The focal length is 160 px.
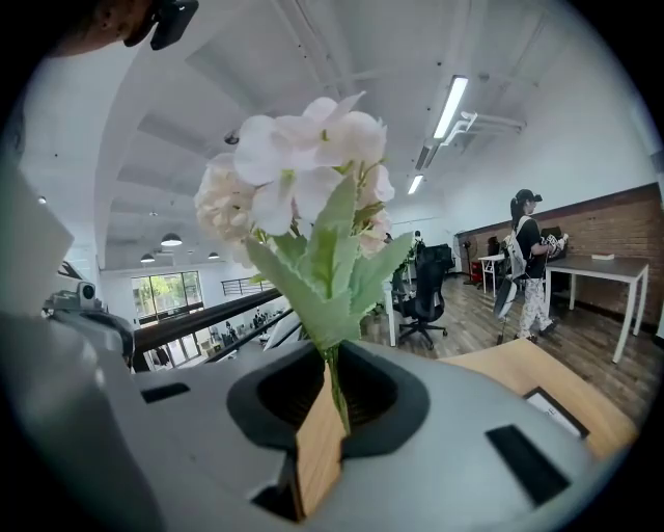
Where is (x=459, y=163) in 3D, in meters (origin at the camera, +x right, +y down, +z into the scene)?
(3.177, -2.513, 2.855)

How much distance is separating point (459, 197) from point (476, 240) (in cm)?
135.4

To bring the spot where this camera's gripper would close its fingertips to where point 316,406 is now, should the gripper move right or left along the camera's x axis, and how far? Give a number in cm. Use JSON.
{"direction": "left", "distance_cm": 3.6}

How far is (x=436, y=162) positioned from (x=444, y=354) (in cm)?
410.5

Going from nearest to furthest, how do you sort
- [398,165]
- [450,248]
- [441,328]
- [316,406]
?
[316,406] < [441,328] < [398,165] < [450,248]

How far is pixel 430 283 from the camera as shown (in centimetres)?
148.3

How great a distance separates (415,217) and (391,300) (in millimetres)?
4482

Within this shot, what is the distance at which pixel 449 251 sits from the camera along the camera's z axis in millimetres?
4545

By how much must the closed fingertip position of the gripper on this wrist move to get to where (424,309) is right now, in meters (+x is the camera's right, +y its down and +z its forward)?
(1.007, 0.431, 1.399)

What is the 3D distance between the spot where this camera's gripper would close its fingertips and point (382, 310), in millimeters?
3168

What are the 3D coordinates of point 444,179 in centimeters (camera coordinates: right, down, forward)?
(342.7, -258.6, 380.6)

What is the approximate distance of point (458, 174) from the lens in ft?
10.765

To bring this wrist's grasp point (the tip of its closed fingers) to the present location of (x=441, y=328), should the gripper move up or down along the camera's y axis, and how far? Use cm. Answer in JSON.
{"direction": "down", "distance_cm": 76.2}

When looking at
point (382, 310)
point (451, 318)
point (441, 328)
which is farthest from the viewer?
point (382, 310)

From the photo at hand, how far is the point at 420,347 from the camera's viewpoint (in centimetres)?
154.3

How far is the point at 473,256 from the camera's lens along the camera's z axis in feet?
11.347

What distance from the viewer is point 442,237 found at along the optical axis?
4.716 meters

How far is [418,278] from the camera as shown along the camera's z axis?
4.895 feet

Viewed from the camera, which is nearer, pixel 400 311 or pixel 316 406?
pixel 316 406

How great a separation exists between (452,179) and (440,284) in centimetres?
412.7

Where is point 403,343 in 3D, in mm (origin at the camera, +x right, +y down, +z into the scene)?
(880, 981, 1718)

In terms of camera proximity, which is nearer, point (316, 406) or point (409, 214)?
point (316, 406)

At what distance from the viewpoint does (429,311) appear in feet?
4.911

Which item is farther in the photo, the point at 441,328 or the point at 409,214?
the point at 409,214

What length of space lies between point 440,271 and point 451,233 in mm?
4350

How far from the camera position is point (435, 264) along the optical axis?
1459 mm

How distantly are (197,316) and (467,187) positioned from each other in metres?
5.313
